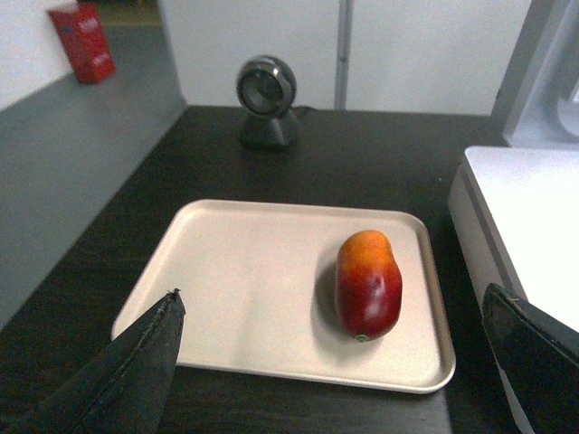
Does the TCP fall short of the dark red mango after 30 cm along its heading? no
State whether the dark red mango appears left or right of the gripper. right
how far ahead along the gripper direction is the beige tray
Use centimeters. 23.6 cm
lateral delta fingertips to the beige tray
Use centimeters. left 6.4 cm
